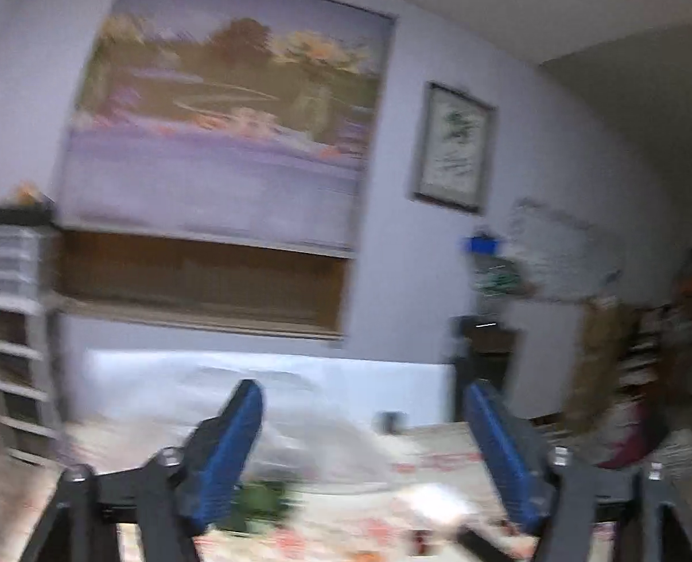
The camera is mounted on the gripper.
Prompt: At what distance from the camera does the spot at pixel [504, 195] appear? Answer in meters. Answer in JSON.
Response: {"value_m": 2.02}

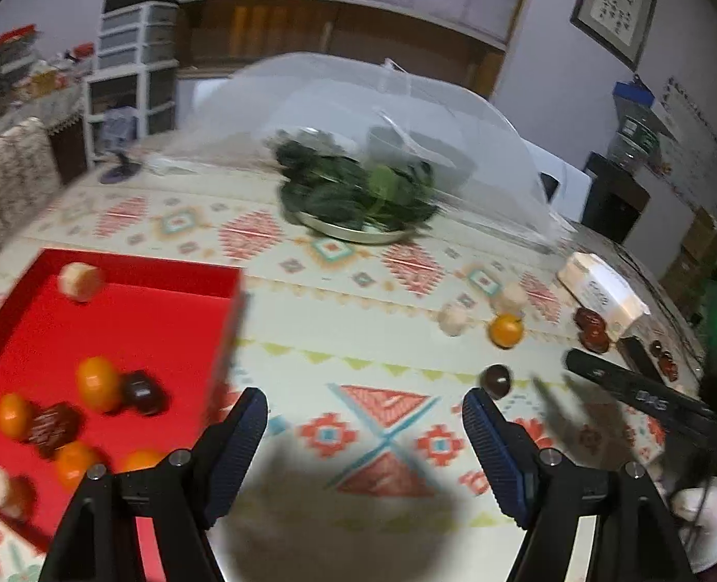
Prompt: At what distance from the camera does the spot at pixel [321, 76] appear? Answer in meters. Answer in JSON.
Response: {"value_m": 0.45}

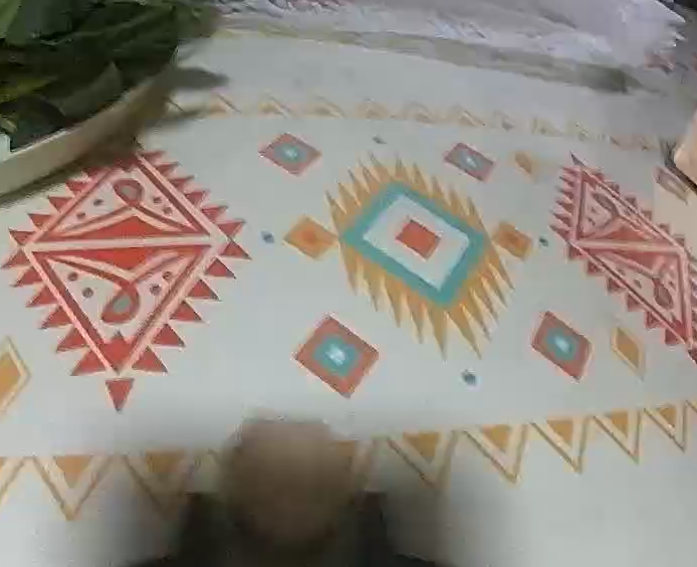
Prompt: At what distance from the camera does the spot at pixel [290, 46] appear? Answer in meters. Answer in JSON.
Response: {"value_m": 0.28}

